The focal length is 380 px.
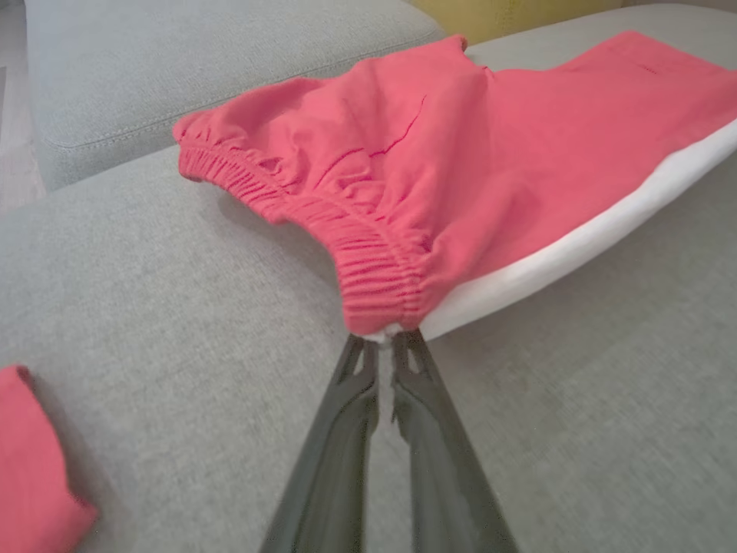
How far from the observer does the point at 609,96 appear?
0.211 metres

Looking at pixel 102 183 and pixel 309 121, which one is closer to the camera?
pixel 309 121

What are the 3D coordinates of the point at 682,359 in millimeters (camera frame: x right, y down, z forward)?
(125, 33, 140)

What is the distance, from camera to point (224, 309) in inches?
6.75

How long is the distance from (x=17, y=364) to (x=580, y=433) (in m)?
0.221

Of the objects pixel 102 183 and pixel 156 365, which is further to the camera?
pixel 102 183

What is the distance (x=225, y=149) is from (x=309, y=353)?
0.109 metres

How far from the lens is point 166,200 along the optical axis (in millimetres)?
235

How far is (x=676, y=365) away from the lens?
13.9cm

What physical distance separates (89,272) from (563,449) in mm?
234

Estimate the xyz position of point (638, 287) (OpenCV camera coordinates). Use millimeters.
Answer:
(121, 5, 161)

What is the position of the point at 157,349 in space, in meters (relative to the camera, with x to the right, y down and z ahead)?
(-0.090, 0.031, 0.161)

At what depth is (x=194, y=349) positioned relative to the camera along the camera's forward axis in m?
0.159

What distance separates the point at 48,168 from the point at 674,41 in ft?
2.147

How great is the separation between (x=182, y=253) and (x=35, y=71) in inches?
21.50

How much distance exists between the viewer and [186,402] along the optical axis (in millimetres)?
144

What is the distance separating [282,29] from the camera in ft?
1.599

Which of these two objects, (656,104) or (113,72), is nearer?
(656,104)

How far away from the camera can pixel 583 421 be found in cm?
12.9

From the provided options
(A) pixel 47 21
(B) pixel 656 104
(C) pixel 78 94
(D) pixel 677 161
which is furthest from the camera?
(A) pixel 47 21

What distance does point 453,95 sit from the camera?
0.197 meters

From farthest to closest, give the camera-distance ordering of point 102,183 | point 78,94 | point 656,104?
point 78,94 → point 102,183 → point 656,104

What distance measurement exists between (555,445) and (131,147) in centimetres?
46.0
